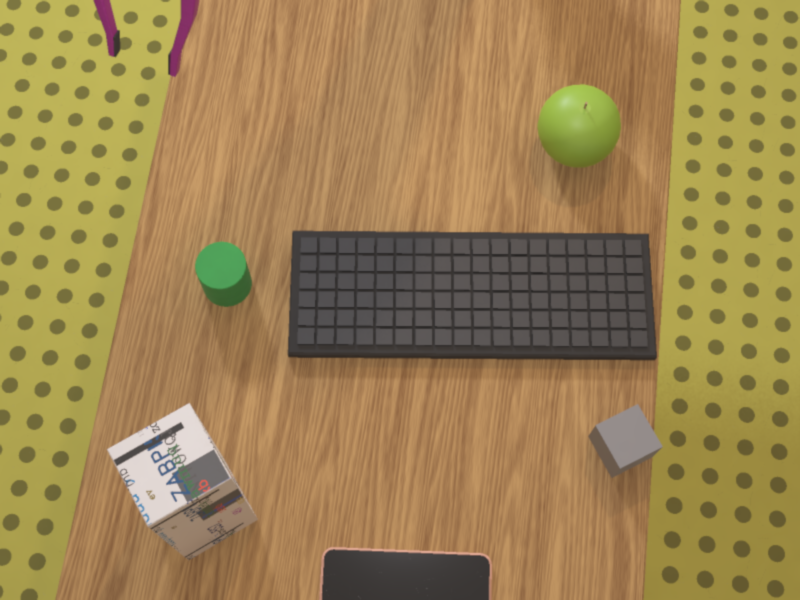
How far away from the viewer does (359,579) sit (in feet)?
3.63

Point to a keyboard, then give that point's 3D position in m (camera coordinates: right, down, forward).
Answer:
(471, 295), at (0.070, -0.004, 1.191)

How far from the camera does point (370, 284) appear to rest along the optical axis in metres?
1.19

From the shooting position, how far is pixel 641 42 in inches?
51.33

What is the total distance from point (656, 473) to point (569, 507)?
3.293ft

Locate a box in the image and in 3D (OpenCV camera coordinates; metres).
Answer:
(182,483), at (-0.169, 0.142, 0.940)

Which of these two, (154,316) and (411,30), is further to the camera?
(411,30)

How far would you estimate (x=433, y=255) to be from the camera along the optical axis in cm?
120.5

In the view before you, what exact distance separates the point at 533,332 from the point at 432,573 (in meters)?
0.25

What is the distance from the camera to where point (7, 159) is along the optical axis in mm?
2284

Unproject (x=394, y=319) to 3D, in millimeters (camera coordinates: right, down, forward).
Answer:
(-5, 19, 1182)

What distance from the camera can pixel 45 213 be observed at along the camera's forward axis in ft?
7.38

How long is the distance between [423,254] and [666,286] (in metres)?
1.10

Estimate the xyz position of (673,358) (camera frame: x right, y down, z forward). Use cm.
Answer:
(48.8, 10.4, 216.3)

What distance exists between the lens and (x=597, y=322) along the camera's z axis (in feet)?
3.87

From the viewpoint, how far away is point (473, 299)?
1187mm

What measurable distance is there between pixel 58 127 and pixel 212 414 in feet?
4.30

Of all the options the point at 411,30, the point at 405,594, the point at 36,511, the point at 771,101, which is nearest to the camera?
the point at 405,594

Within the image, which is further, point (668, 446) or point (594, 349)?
point (668, 446)
